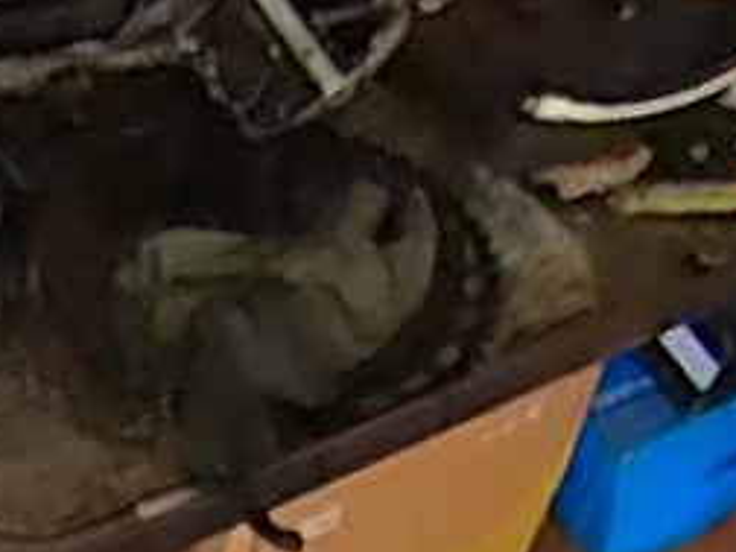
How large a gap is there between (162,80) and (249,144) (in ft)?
0.24

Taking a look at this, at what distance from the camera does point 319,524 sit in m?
0.88

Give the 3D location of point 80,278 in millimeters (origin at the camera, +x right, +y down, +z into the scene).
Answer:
(-122, 1, 809)

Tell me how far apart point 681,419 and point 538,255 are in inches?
12.54

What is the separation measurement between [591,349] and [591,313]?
0.065ft

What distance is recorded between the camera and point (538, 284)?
0.85 m

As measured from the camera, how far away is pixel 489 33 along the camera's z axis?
0.89 m

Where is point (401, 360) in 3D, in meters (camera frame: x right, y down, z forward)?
(0.014, 0.036, 0.810)

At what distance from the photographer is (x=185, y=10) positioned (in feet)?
3.07

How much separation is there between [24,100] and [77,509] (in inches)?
10.01

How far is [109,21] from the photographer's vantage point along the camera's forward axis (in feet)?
3.10

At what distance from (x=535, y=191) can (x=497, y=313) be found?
86 millimetres

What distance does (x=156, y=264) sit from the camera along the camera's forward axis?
2.560ft

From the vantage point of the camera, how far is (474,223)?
0.88m

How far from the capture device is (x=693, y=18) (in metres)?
0.87

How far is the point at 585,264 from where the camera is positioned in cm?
86.5

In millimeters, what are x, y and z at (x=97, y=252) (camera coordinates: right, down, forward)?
(-116, -10, 821)
